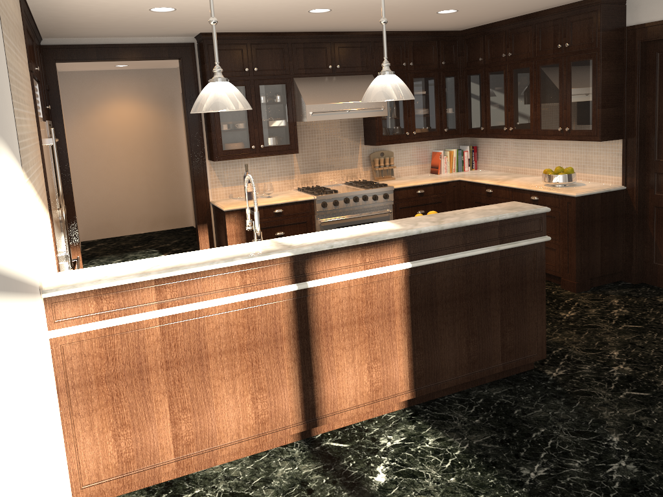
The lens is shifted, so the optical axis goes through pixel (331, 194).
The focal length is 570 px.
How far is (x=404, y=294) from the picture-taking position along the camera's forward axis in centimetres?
322

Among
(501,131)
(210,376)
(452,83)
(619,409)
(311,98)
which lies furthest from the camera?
(452,83)

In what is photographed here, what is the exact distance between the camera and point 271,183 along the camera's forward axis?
5954 mm

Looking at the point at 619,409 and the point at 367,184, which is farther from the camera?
the point at 367,184

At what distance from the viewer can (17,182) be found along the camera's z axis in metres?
2.09

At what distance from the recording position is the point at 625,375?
362 centimetres

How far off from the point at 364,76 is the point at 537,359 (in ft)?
11.9

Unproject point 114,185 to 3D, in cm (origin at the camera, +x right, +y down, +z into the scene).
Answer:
(-340, -14, 897)

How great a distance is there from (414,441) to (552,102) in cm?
375

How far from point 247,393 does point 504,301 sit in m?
1.65

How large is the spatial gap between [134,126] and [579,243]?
6.75m

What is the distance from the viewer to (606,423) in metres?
3.10

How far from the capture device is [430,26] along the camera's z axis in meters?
6.14

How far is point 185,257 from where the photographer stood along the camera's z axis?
113 inches

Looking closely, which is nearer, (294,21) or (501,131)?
(294,21)

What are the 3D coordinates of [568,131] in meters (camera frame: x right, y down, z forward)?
(2.25, -0.60, 5.43)

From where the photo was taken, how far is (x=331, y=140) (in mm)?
6525

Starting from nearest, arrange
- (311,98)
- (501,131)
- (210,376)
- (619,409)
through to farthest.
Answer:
(210,376)
(619,409)
(311,98)
(501,131)

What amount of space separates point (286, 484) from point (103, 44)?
4.37m

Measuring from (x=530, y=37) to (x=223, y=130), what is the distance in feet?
10.6

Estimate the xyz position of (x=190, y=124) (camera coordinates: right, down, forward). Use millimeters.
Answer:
(-1452, -718, 5866)

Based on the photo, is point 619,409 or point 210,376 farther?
point 619,409

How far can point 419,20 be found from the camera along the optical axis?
223 inches
